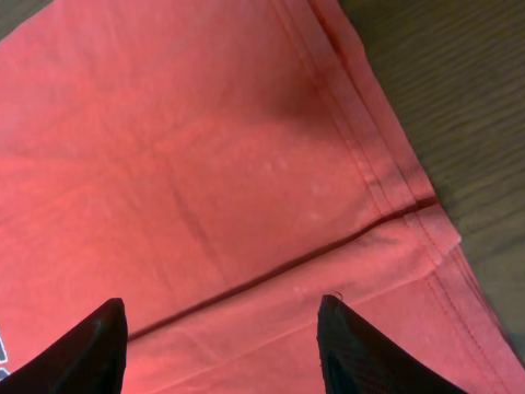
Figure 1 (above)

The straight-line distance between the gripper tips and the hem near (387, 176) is 151 millimetres.
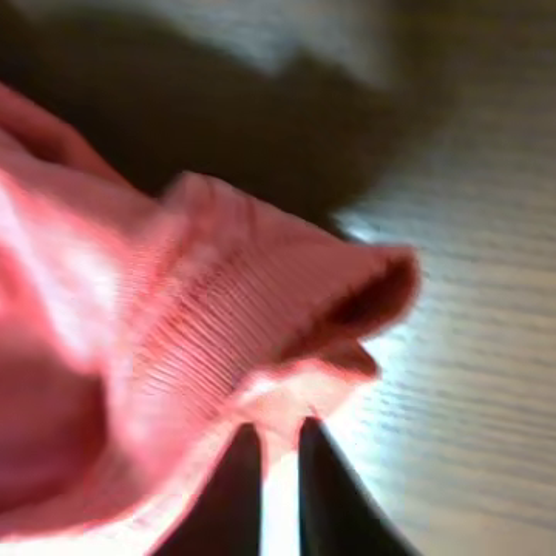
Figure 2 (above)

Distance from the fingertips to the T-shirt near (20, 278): 72 millimetres.
